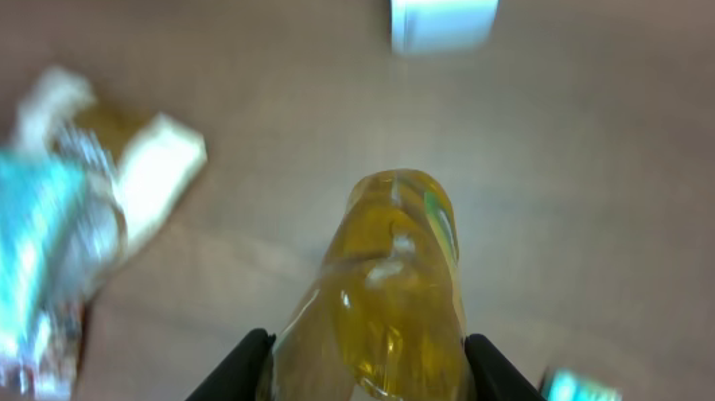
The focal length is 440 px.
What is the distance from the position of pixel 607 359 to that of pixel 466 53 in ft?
0.944

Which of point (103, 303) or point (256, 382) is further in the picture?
point (103, 303)

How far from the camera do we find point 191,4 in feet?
1.329

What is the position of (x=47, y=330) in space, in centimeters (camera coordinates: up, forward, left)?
(-9.2, 32.2, 21.9)

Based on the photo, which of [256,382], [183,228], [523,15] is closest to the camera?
[256,382]

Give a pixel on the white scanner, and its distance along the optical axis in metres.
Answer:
(446, 6), 0.342 metres

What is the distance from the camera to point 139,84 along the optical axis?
393 mm

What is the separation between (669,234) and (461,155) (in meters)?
0.192

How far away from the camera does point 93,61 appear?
1.304 feet

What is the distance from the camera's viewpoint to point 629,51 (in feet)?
1.268

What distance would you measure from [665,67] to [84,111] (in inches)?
19.93

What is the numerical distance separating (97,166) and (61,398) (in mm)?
183

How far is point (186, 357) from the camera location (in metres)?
0.354

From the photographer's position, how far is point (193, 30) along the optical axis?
401mm

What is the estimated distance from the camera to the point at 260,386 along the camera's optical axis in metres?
0.082

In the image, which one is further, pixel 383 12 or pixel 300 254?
pixel 383 12

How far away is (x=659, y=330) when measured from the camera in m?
0.345

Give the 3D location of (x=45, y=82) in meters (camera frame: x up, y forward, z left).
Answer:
(0.104, 0.395, 0.273)
